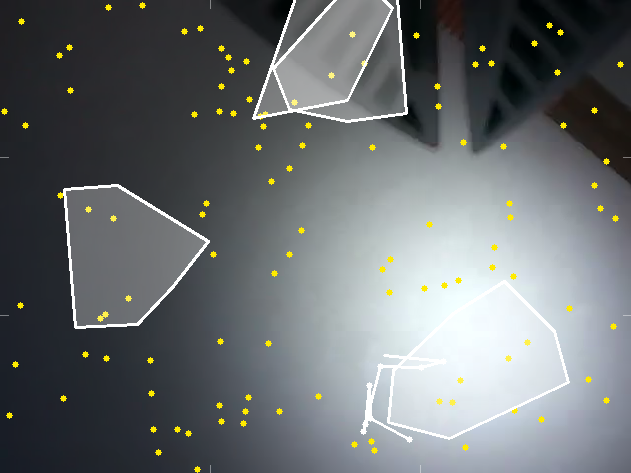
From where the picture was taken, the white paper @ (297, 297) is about 17.3 cm away.
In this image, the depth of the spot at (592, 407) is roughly 16.4 cm.
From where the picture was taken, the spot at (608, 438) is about 16.0 cm away.
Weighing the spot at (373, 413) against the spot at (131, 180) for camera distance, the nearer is the spot at (373, 413).
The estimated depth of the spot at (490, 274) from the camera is 18.0 cm.
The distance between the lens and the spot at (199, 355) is 16.4 cm.
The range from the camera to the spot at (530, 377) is 16.7 cm.
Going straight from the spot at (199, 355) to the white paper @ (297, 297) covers 4.2 cm.
